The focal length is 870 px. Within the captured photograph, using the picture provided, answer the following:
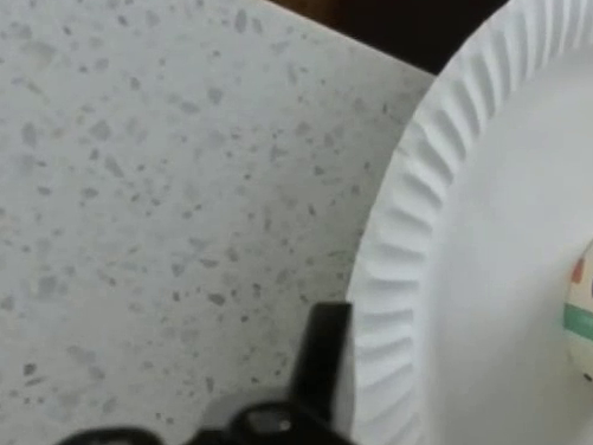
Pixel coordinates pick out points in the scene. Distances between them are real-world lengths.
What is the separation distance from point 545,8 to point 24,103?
0.133 m

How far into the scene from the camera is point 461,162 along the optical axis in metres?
0.232

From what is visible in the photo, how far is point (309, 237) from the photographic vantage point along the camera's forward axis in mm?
219

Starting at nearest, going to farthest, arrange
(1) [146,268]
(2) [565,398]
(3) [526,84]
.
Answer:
(1) [146,268], (3) [526,84], (2) [565,398]

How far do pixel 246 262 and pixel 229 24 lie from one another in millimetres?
55

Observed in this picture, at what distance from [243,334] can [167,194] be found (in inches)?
1.56

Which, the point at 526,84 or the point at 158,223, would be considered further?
the point at 526,84

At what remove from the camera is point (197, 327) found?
0.205 meters

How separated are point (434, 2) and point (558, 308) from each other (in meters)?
0.785

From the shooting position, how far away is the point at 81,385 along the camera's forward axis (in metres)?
0.191

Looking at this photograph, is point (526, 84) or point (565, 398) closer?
point (526, 84)

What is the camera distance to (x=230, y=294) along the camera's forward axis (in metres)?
0.208

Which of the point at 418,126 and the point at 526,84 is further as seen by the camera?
the point at 526,84

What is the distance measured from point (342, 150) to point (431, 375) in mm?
74

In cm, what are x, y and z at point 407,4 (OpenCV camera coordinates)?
(13.6, -26.5, 104.7)

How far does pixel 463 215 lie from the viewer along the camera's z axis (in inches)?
9.74

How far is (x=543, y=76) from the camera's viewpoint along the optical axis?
0.815 ft

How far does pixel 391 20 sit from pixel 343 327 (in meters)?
0.965

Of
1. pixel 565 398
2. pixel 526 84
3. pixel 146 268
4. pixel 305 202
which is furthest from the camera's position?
pixel 565 398

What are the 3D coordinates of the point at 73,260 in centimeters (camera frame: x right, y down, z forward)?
(-4.5, 0.8, 18.7)

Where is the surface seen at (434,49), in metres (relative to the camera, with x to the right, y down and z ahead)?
(0.160, -0.200, 0.989)

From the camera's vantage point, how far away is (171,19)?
19.2 cm

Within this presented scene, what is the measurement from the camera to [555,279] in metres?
0.275
